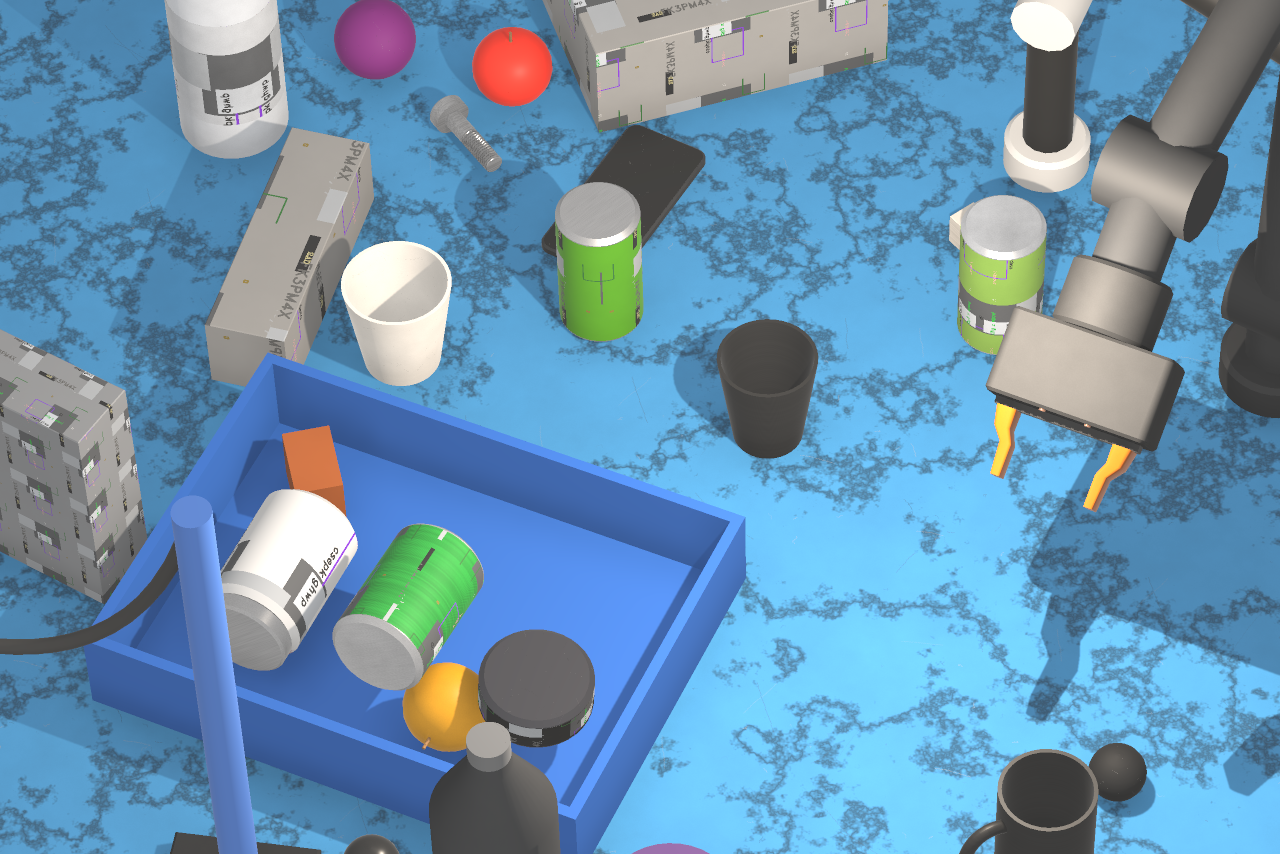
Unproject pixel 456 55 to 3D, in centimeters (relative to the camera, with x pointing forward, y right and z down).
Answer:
(448.8, -15.0, -30.4)

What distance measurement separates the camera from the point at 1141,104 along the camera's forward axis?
4.44m

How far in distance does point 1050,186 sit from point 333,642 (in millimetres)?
745

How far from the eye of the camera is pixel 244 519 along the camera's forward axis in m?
4.18

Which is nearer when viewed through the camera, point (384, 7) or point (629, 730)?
point (629, 730)

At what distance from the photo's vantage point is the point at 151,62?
4491 millimetres

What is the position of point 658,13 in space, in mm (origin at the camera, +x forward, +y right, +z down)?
(4385, 15, -331)

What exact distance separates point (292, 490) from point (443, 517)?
0.450ft

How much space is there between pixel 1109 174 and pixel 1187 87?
81mm

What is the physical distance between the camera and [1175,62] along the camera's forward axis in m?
4.47

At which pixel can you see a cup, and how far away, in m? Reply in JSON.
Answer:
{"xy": [767, 385], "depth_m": 4.231}

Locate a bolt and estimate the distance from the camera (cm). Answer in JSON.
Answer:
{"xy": [457, 123], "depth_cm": 441.1}

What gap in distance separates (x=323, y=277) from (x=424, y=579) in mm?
376

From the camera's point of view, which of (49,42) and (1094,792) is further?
(49,42)

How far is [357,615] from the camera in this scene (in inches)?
156.63

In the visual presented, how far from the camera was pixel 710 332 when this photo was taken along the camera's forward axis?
4.30m

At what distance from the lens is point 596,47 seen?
4.36 metres

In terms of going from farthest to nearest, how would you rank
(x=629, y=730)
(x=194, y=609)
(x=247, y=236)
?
1. (x=247, y=236)
2. (x=629, y=730)
3. (x=194, y=609)

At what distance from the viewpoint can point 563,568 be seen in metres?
4.15
